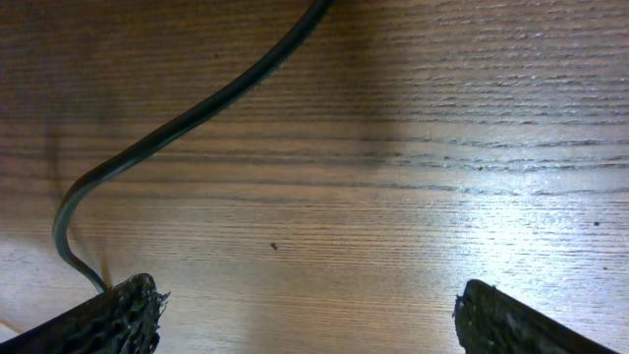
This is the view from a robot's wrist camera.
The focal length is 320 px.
depth of the spot at (308, 47)
I need it in cm. Answer: 10.7 cm
Could you estimate how far the spot at (269, 155) is from the camera? I need it in cm. Answer: 12.9 cm
Say the depth of the spot at (61, 129). I need it in cm. Answer: 13.8 cm
Which one is deeper in the image, the spot at (203, 205) or the spot at (297, 323)? Answer: The spot at (297, 323)
camera to the spot at (129, 206) distance pls
I need it in cm. Answer: 15.4 cm
The spot at (203, 205) from the spot at (61, 129), distance? I need it in cm. Answer: 6.9 cm
The spot at (297, 323) and the spot at (129, 206): distance? I need it in cm. Answer: 10.9 cm
